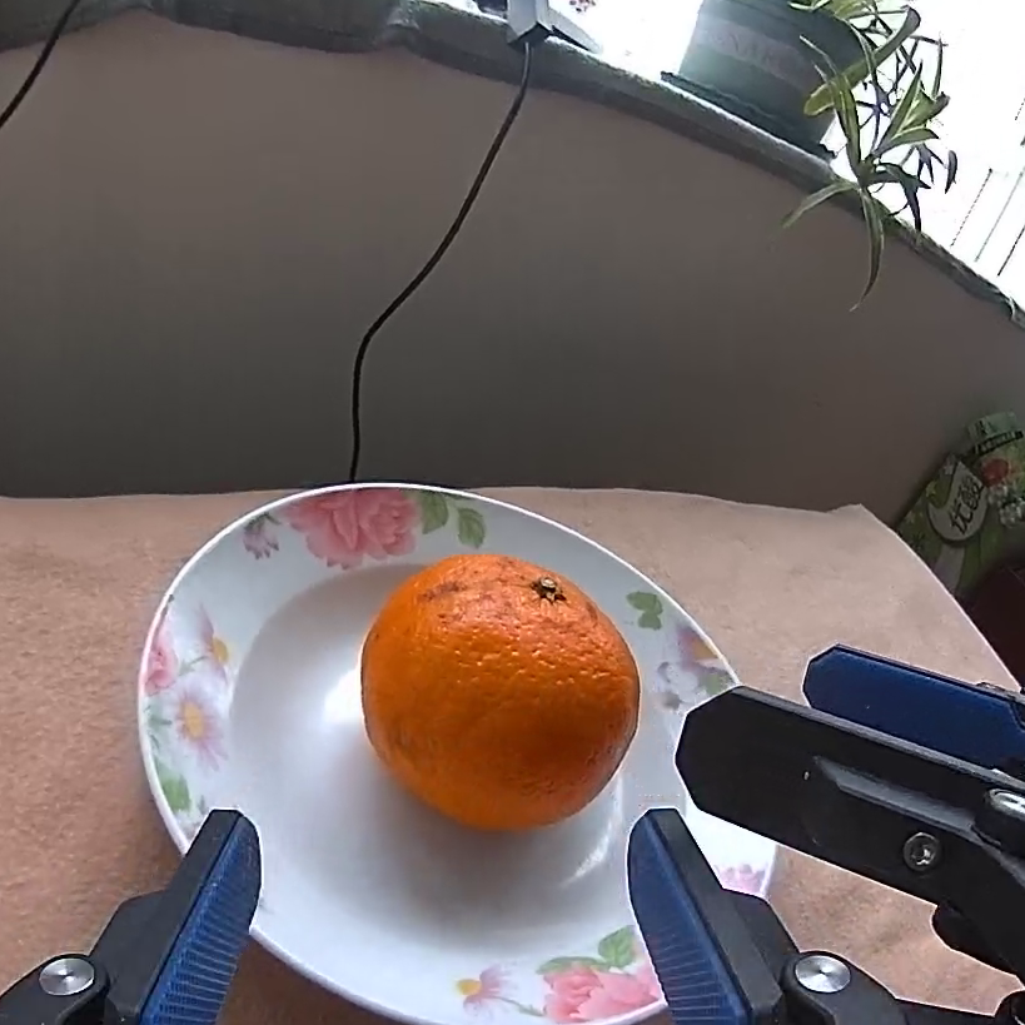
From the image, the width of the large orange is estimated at 0.070 m.
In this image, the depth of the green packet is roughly 0.686 m.
